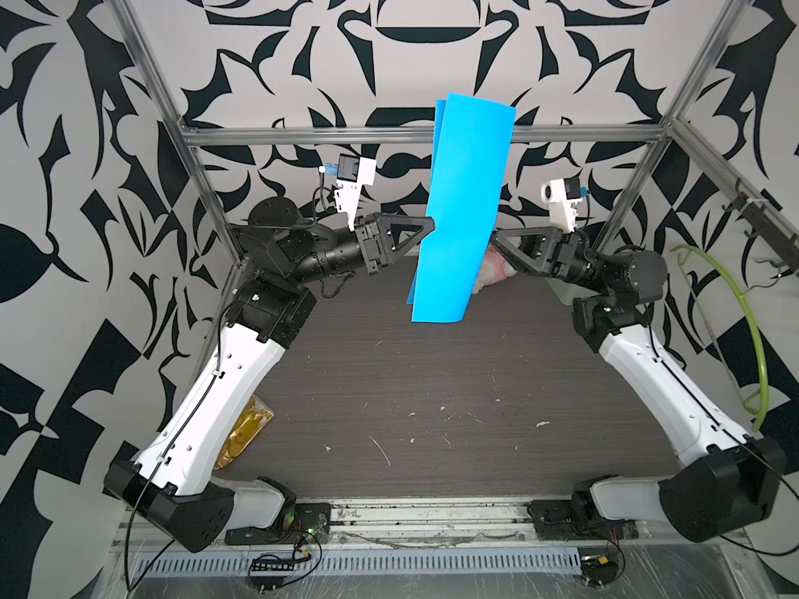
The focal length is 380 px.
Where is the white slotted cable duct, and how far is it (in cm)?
(159, 567), 70.7 cm
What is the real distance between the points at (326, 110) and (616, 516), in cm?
100.1
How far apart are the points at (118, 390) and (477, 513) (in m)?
0.76
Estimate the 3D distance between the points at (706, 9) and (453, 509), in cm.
113.2
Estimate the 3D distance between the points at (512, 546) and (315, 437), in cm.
46.5
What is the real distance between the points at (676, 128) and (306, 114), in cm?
87.5
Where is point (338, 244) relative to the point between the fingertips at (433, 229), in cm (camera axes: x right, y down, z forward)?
-12.3, 2.4, -3.1
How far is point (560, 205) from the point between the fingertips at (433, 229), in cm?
18.8
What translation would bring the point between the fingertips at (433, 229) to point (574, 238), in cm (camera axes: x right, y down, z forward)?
18.9, 1.2, 0.0
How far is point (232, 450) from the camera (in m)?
0.83
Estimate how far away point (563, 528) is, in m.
0.74
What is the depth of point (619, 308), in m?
0.56
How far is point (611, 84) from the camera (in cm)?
86.5
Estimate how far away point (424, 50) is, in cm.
81.0
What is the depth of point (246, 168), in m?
1.02
